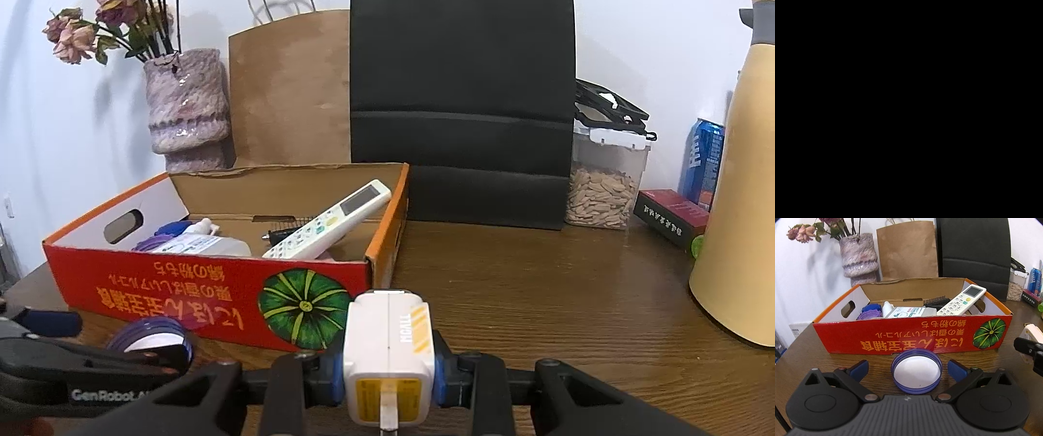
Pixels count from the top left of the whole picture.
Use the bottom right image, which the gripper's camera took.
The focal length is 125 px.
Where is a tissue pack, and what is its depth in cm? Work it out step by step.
Position in the image: (909, 312)
Edges: (888, 312), (936, 310)
Size in pixels = √((936 − 888)² + (312 − 310)²) = 48 px
Actual size ≈ 8.6 cm
Distance from the camera = focal length × actual size ÷ size in pixels = 125 × 8.6 ÷ 48 = 22.4 cm
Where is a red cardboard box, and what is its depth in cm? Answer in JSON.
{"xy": [909, 335], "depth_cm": 16.6}
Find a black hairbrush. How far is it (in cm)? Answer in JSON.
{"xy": [935, 300], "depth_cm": 30.6}
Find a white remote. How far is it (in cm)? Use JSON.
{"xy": [962, 301], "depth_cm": 22.8}
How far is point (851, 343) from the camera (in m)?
0.181
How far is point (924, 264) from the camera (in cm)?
36.5
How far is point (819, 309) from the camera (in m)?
0.603
